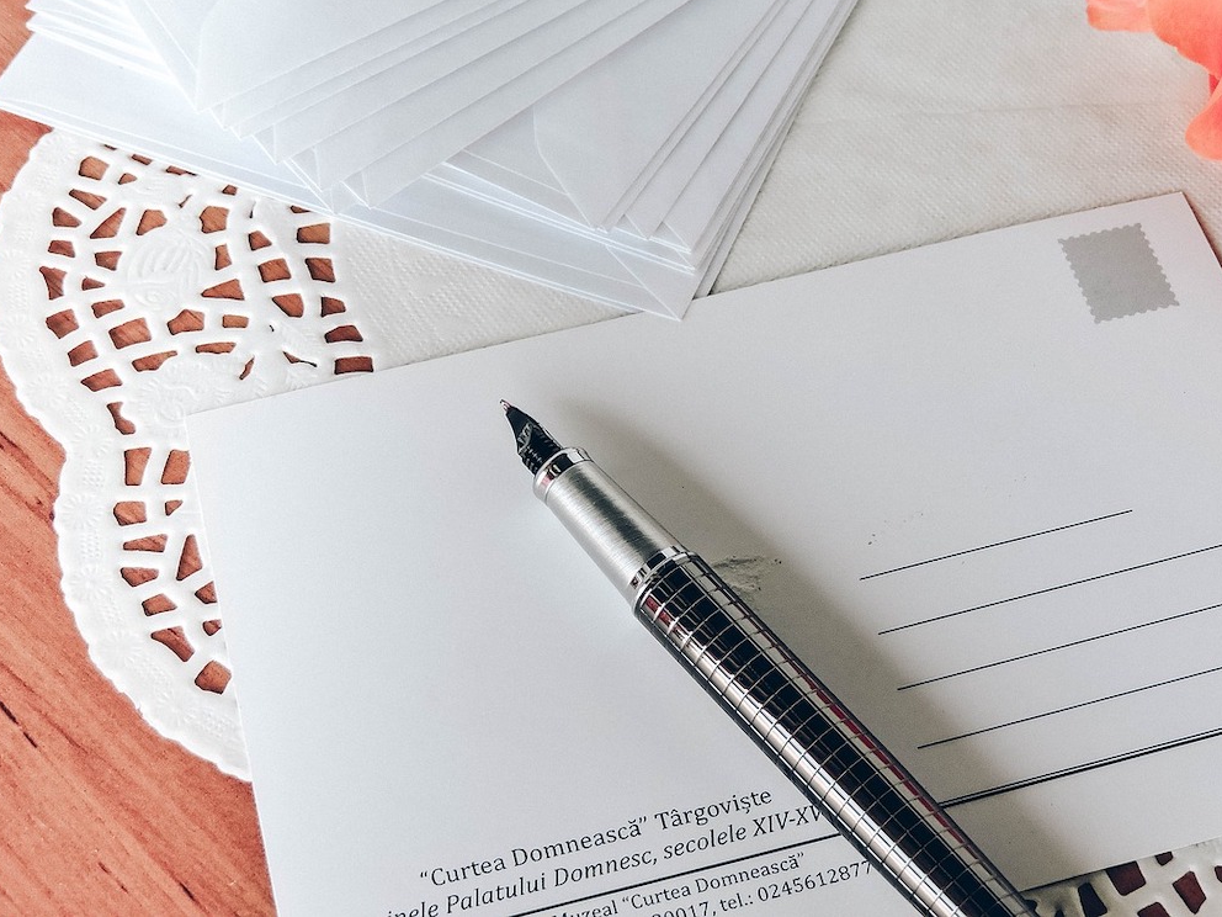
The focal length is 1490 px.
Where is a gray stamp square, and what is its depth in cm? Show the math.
Position in the image: (1119, 273)
Edge pixels: (1069, 238), (1174, 306)
Size in the image = sqrt((1174 - 1069)^2 + (306 - 238)^2) = 125 px
Physical size: about 2.0 cm
Depth = focal length * physical size / size in the image = 1490 * 2.0 / 125 = 23.8 cm
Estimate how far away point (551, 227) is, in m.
0.233
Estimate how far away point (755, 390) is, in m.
0.227
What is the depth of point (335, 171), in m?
0.217
